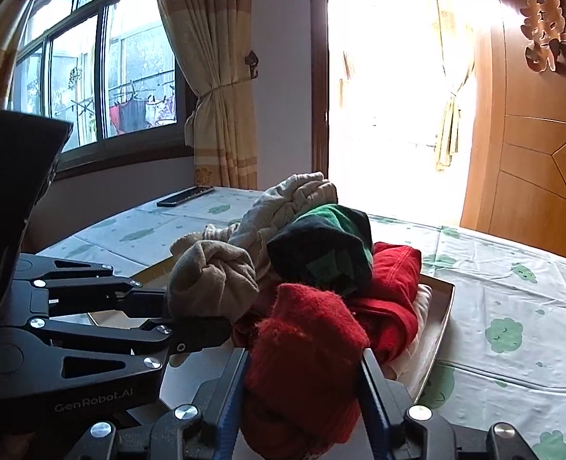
Compare the depth of the point at (434,436) and the point at (301,340). Which is farther?
point at (301,340)

Seen from the camera, which is farther off, the point at (304,107) or the point at (165,351)?
point at (304,107)

Q: distance between the point at (165,351) and the point at (357,113)? Answer in centimeters.
276.6

What's the camera's distance to the point at (331,107)? Answer in centimeters.
115.7

Please tell me whether the point at (357,113) or the point at (178,414) is farther from the camera.
point at (357,113)

Can you measure the point at (331,107) to the point at (434,436)? Answer in centimeters.
125.3

